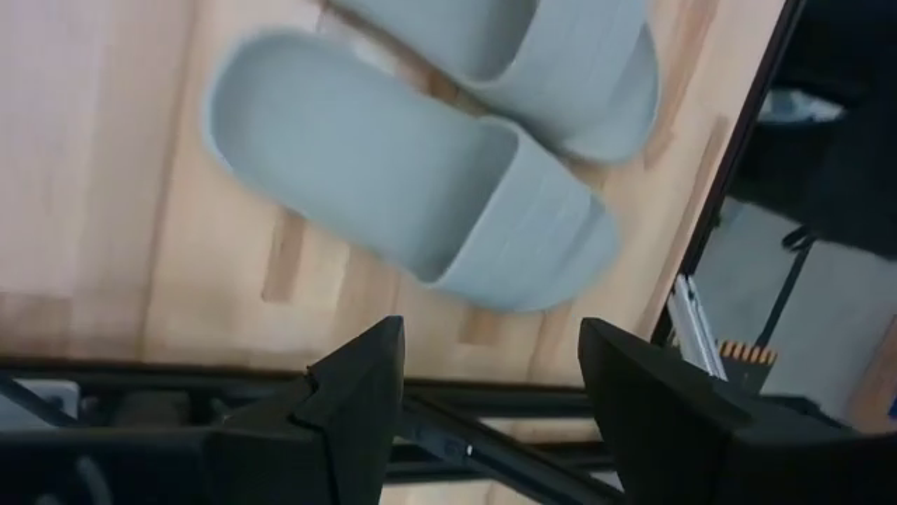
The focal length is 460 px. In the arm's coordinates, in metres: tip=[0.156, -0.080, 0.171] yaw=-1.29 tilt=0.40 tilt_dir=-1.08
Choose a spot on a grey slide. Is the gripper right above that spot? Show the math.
Grey slide: at (430, 183)
Going straight down, the gripper lands at: (366, 226)
Offset right in the image ≈ 0.034 m
Offset up in the image ≈ 0.021 m
Image right, in the arm's axes = (cos(yaw), sin(yaw)) = (cos(-1.29), sin(-1.29)) = (0.277, -0.961)
Image up, in the arm's axes = (-sin(yaw), cos(yaw)) = (0.961, 0.277)
Move = offset right × image right + offset up × image up = 0.034 × (0.277, -0.961) + 0.021 × (0.961, 0.277) = (0.030, -0.027) m
Target = tip + move = (0.156, -0.080) + (0.030, -0.027) = (0.186, -0.107) m
Length of the move = √(0.030² + (-0.027)²) = 0.040 m
Lined up (within 0.02 m)? 0.040 ≥ 0.02, so no
